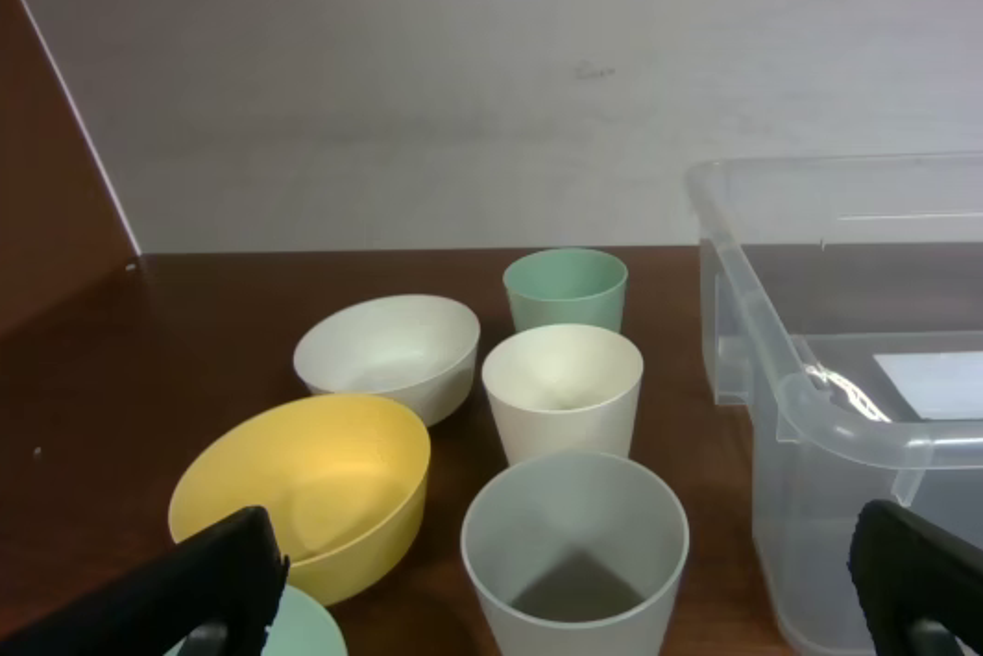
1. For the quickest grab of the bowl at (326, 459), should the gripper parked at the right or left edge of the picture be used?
Left.
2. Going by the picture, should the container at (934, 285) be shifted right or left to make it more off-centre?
Right.
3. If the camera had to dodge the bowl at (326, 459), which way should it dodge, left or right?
Right.
